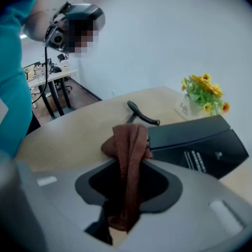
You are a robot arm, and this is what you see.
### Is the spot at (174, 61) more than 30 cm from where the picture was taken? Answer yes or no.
yes

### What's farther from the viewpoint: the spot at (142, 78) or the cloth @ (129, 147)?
the spot at (142, 78)

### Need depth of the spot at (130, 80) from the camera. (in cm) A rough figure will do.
87 cm

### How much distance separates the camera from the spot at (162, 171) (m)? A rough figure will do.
0.07 m

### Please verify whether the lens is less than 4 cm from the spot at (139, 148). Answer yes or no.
no

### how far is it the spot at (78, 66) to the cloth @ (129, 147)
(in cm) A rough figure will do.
290 cm

